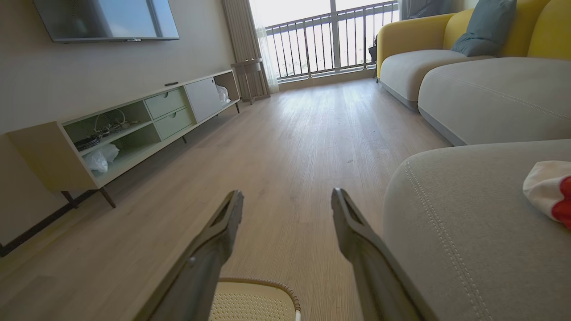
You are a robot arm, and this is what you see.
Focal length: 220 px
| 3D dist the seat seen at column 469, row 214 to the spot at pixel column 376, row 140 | 3.7 ft |
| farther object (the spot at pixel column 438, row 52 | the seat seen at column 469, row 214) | The spot at pixel column 438, row 52 |
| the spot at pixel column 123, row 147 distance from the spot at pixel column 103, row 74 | 1.8 ft |
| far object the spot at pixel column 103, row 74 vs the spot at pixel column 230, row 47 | The spot at pixel column 230, row 47 |
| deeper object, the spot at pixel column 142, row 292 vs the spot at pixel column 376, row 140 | The spot at pixel column 376, row 140 |
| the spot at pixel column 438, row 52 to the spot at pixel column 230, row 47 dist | 9.0 ft |
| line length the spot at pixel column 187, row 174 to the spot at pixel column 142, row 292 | 2.7 ft |
